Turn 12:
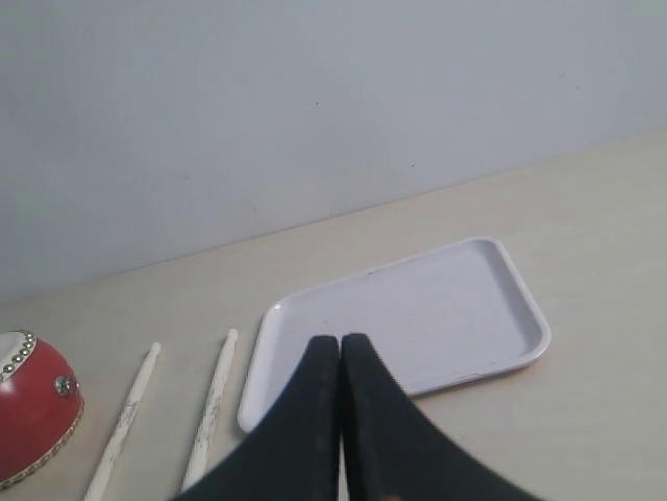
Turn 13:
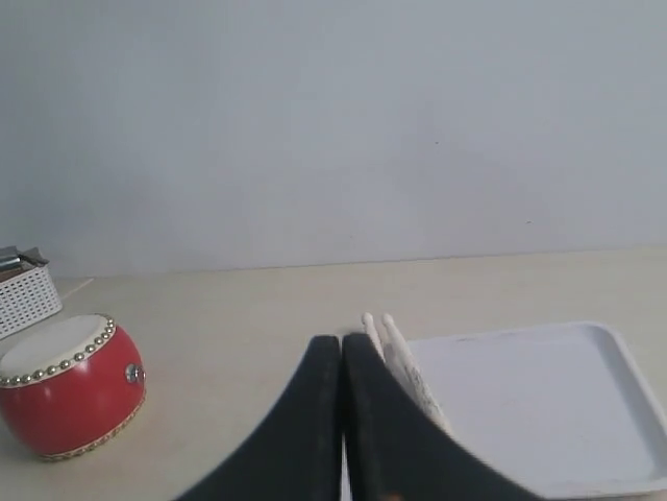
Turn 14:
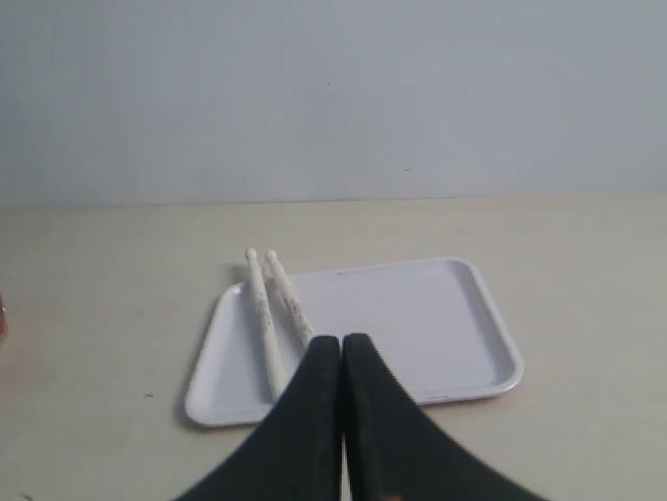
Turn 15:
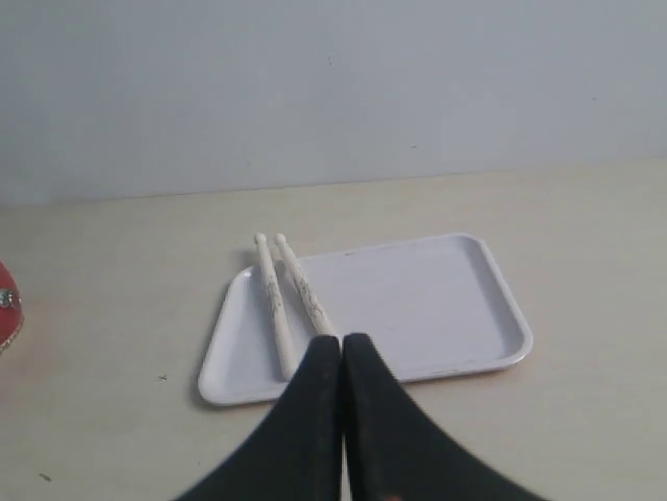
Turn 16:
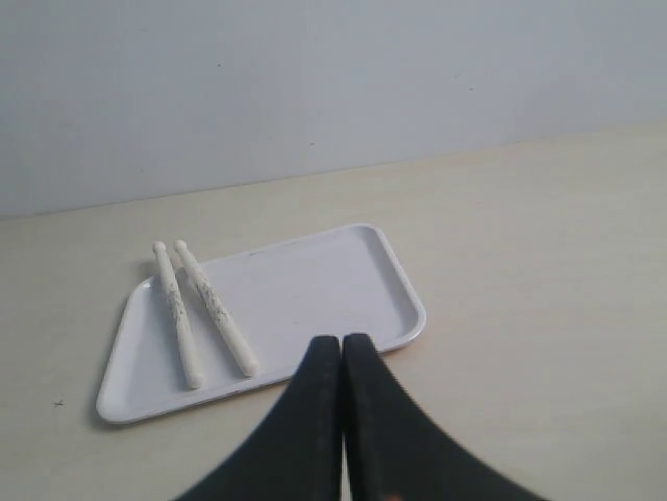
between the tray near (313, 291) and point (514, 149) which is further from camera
Of the tray near (313, 291) and point (514, 149), the more distant from the viewpoint is point (514, 149).

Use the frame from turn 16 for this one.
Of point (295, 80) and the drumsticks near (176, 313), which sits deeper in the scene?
Between point (295, 80) and the drumsticks near (176, 313), the one lying at greater depth is point (295, 80).

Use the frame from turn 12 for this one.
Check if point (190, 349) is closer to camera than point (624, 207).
No.

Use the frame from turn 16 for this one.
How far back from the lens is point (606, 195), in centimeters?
Measured from the camera, point (606, 195) is 51.9 centimetres away.

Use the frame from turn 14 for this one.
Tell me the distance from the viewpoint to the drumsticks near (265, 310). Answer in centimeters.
The camera is separated from the drumsticks near (265, 310) by 48.8 centimetres.

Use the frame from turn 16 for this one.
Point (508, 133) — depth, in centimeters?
The z-distance from the camera to point (508, 133) is 65.7 centimetres.

